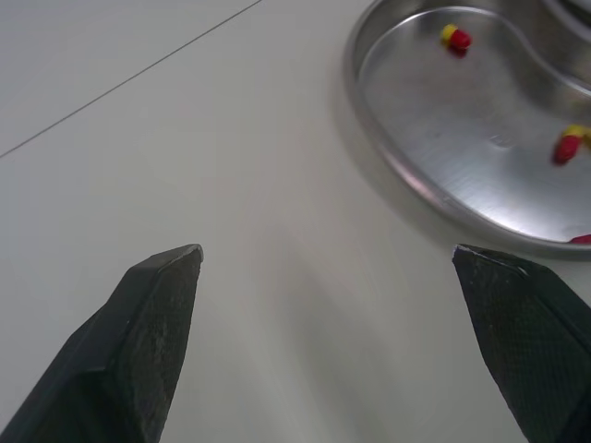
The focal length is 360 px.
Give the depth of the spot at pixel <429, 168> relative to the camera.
The estimated depth of the spot at pixel <429, 168> from the camera is 182 millimetres.
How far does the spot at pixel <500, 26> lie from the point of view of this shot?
In this image, the depth of the spot at pixel <500, 26> is roughly 195 millimetres.
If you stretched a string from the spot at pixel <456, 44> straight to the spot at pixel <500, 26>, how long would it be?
Straight-line distance, the spot at pixel <456, 44> to the spot at pixel <500, 26>: 22 millimetres.
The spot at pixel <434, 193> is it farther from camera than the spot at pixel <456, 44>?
no
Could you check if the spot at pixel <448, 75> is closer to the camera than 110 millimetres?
no
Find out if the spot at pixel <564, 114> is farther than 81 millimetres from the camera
yes
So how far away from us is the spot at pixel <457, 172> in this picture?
The spot at pixel <457, 172> appears at a camera distance of 179 millimetres.
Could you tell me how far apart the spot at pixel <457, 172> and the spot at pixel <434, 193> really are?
Straight-line distance, the spot at pixel <457, 172> to the spot at pixel <434, 193>: 27 millimetres.
